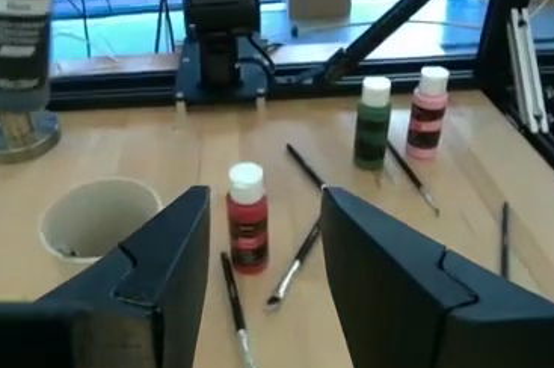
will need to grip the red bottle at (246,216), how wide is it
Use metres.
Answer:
0.031 metres
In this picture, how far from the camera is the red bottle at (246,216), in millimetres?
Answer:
384 millimetres
